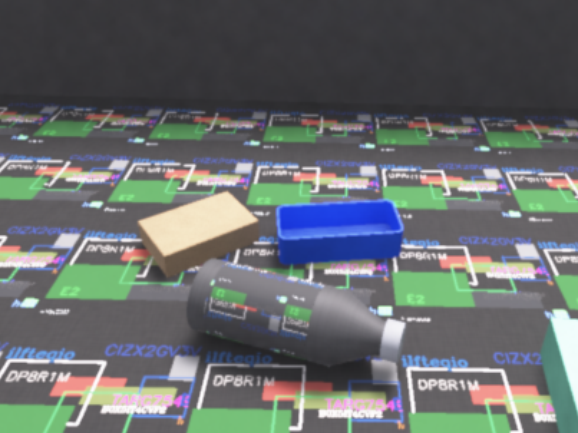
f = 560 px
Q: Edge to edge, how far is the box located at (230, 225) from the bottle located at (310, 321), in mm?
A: 53
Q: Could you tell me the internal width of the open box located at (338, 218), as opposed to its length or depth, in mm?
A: 53
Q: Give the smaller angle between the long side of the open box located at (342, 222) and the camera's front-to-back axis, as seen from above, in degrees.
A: 88
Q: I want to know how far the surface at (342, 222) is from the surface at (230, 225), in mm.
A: 118
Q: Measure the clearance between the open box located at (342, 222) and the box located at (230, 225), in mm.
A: 19
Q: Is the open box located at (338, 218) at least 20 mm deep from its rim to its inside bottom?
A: yes
